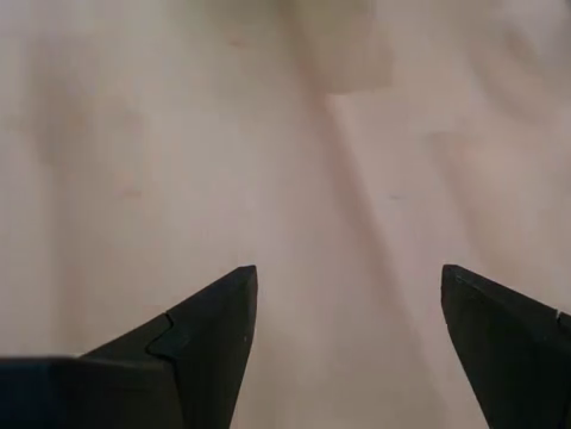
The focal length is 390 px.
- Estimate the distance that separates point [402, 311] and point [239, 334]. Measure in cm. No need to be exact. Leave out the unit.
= 10
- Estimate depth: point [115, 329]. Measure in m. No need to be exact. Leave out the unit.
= 0.16
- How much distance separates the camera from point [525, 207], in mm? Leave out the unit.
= 190
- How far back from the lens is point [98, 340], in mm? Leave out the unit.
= 160
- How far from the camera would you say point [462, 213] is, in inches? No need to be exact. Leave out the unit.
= 7
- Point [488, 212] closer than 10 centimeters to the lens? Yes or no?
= No.
